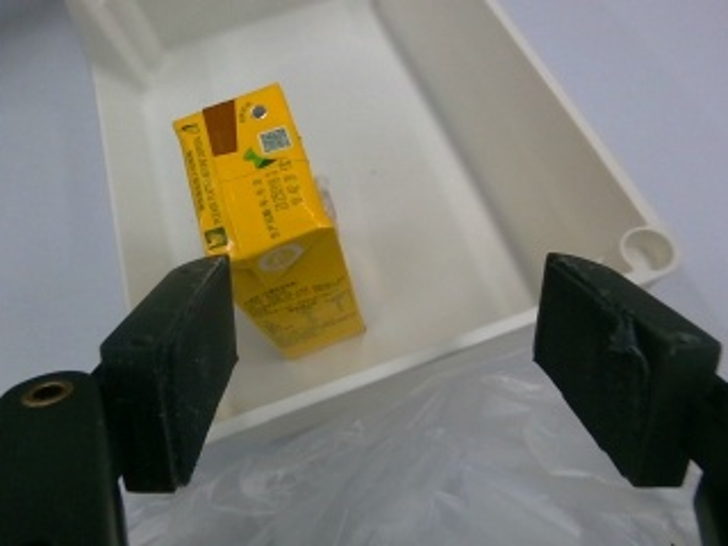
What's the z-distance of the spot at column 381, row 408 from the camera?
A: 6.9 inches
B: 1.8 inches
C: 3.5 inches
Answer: A
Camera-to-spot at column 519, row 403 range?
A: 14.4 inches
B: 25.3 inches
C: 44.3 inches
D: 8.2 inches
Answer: D
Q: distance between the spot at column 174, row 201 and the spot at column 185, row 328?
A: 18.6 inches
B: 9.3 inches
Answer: B
